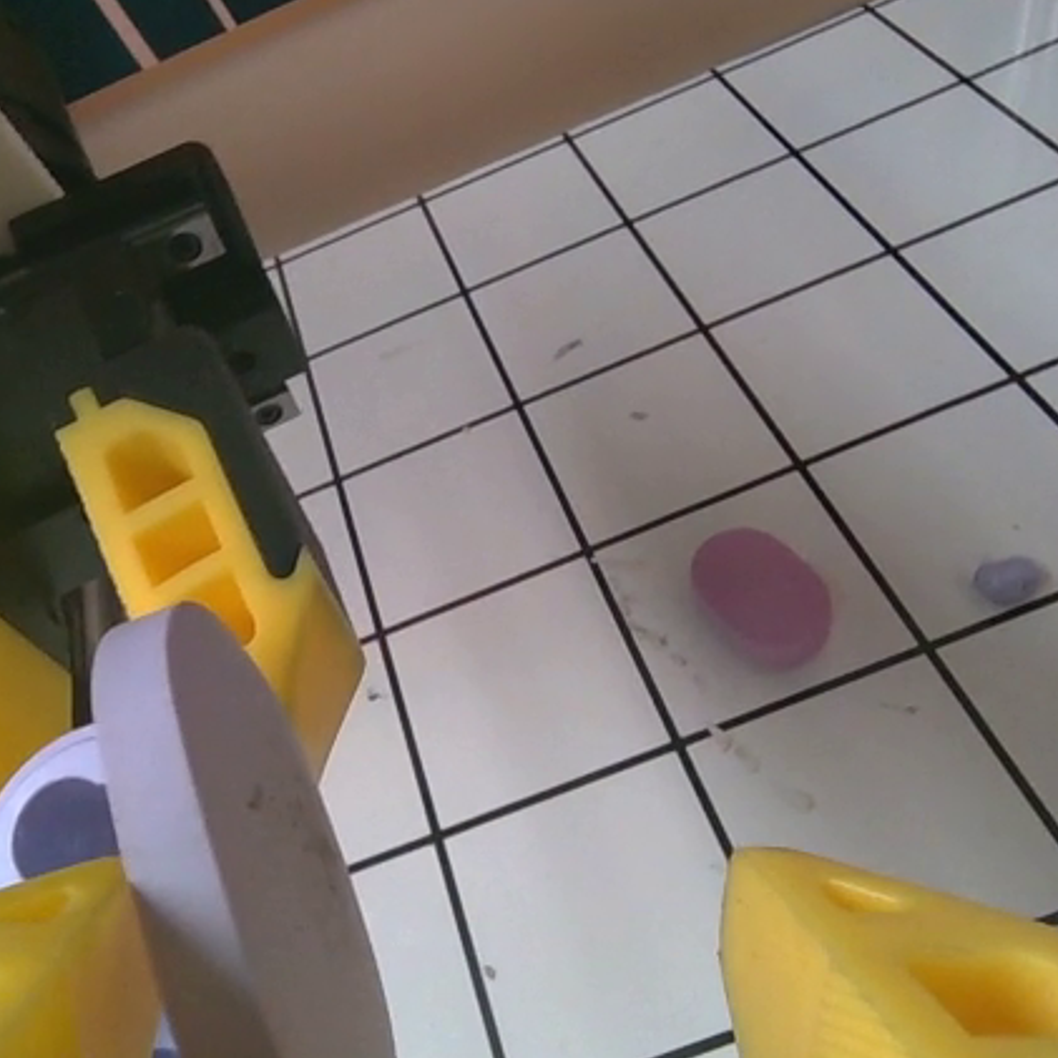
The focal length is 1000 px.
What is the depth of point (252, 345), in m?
0.173
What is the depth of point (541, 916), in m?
0.359
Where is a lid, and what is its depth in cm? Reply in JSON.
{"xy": [234, 858], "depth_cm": 8.4}
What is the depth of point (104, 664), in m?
0.091
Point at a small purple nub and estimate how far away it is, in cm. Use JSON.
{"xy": [1006, 579], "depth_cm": 36.5}
